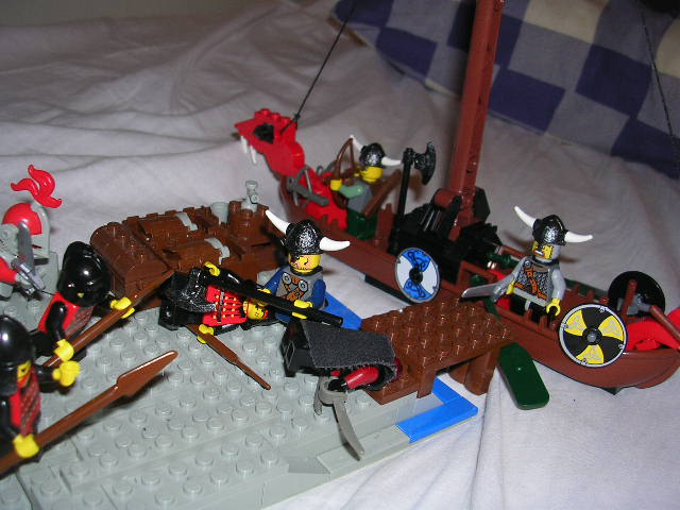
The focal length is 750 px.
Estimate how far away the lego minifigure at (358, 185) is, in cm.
35.8
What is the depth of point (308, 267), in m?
0.26
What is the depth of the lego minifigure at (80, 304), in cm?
23.1
